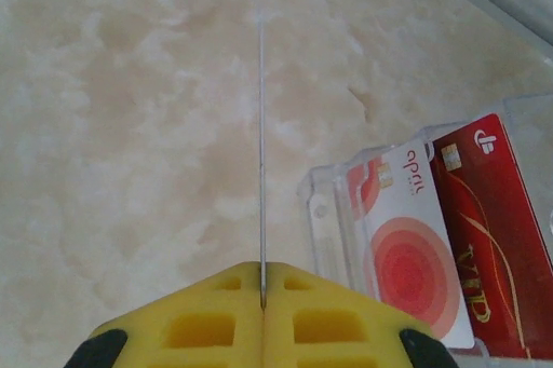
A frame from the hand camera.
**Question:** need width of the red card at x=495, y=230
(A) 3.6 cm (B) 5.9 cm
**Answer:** (A) 3.6 cm

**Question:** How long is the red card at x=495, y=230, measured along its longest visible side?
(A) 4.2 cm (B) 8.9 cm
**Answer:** (B) 8.9 cm

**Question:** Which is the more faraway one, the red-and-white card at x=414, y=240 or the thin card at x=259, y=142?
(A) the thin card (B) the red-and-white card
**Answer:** (A) the thin card

